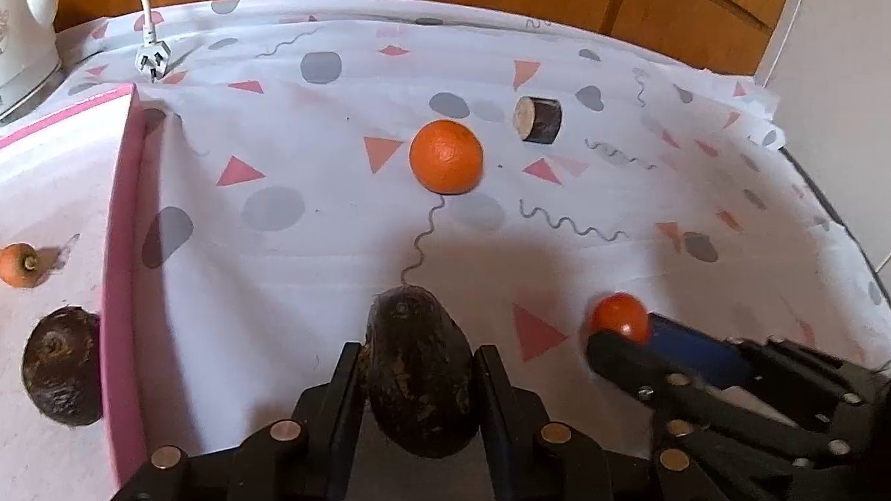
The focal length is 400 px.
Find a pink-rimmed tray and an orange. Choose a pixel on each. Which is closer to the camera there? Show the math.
Pink-rimmed tray: pixel (124, 211), depth ~ 13.9 cm
Orange: pixel (446, 156), depth ~ 19.7 cm
Depths: 13.9 < 19.7
Closer to the camera: pink-rimmed tray
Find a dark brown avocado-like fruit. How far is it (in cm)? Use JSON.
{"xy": [419, 374], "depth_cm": 9.6}
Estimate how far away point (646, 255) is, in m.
0.207
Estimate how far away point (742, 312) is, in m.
0.186
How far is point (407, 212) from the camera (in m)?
0.200
